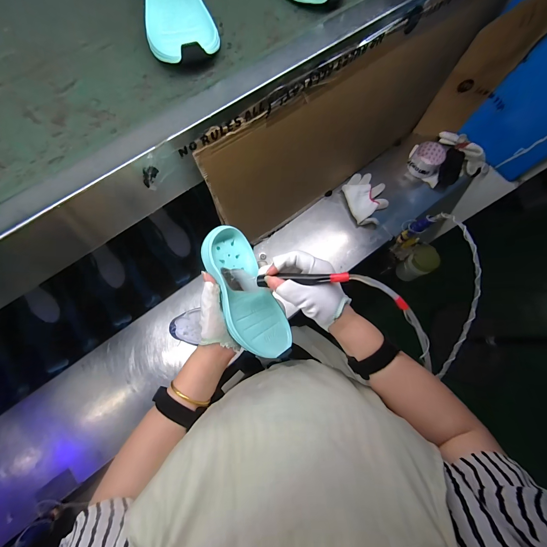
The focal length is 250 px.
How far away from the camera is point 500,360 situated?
41.75 inches

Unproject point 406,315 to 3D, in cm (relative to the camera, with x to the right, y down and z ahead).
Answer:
(16.0, 5.1, 30.6)

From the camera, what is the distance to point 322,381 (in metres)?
0.311

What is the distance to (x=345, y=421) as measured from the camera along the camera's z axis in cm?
24.0

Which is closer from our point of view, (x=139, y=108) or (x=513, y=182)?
(x=139, y=108)

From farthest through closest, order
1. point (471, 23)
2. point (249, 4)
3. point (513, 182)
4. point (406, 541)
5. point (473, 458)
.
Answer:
point (513, 182)
point (471, 23)
point (249, 4)
point (473, 458)
point (406, 541)

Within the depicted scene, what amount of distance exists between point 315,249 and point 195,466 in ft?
1.838

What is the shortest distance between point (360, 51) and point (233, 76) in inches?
7.51

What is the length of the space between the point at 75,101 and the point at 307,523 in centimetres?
48.0

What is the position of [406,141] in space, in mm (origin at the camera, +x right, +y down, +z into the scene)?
(412, -410, 792)

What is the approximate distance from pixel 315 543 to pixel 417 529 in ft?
0.221

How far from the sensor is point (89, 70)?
0.320 meters

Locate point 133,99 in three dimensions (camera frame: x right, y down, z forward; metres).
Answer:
(-0.169, -0.212, 0.309)

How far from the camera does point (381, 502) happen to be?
18.0 cm

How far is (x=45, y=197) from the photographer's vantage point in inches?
10.67

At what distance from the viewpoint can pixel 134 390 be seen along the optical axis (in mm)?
609

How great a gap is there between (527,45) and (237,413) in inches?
34.45

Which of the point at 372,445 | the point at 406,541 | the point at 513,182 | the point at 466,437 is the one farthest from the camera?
the point at 513,182

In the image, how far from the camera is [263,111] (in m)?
0.343

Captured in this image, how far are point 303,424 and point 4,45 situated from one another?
1.926 feet

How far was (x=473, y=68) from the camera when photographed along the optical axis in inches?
23.35

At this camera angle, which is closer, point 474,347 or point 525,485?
point 525,485

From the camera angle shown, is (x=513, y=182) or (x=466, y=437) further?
(x=513, y=182)
